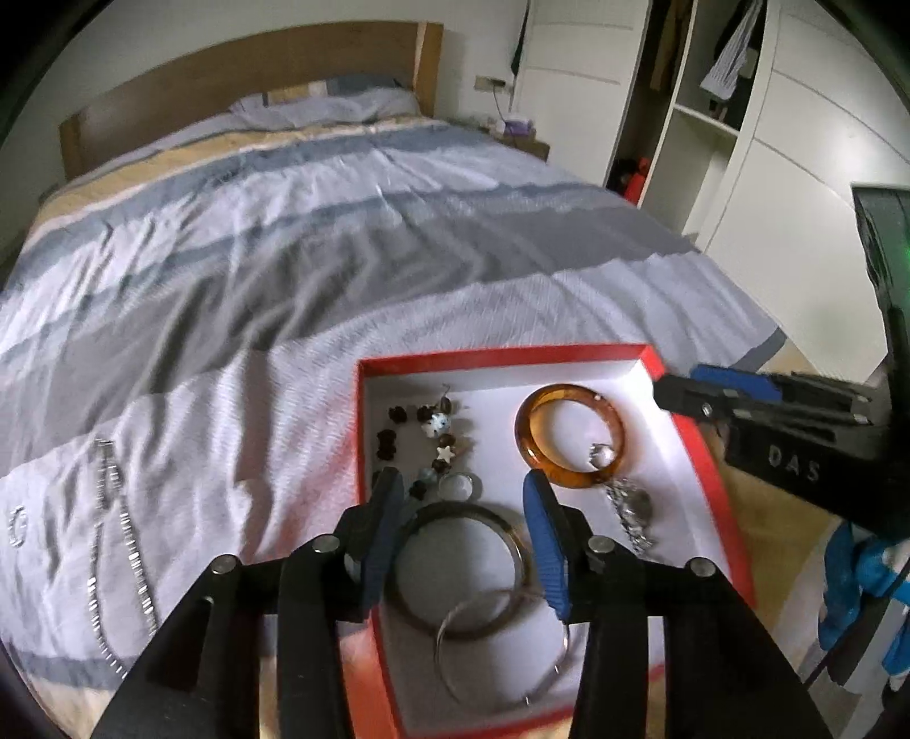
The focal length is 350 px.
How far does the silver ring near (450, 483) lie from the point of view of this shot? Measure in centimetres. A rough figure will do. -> 19 centimeters
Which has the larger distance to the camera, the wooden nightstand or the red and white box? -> the wooden nightstand
